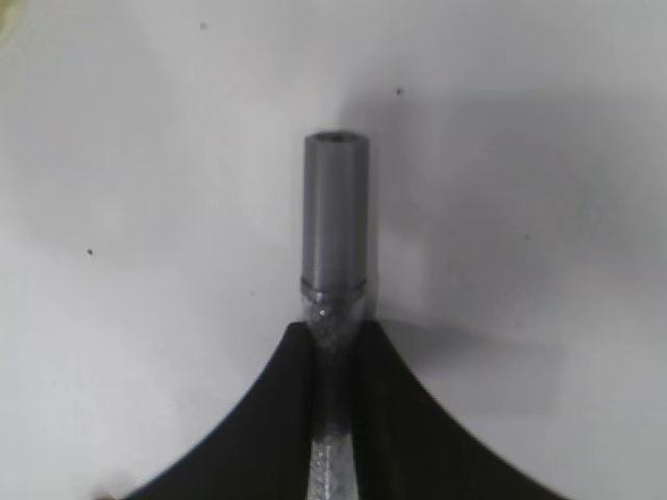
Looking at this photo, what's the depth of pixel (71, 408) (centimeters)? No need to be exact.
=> Approx. 14 cm.
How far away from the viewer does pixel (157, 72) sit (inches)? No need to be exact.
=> Approx. 4 in.
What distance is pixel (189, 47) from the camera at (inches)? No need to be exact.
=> Approx. 4 in.
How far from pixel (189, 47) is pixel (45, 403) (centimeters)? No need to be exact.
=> Approx. 11 cm.
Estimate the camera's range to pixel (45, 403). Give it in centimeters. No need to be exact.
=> Approx. 14 cm.
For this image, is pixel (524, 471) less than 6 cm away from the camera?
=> No.
